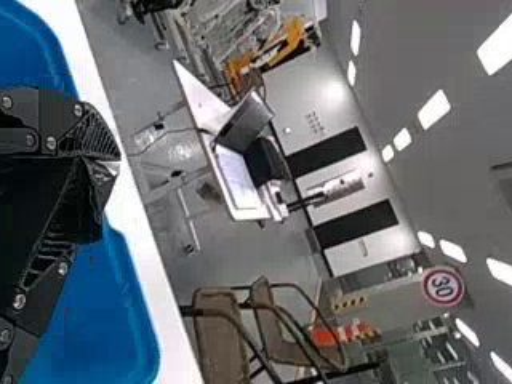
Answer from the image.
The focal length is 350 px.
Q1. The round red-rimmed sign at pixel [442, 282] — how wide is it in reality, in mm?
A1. Approximately 489 mm.

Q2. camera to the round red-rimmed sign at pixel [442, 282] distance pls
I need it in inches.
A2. Approximately 167.0 in.

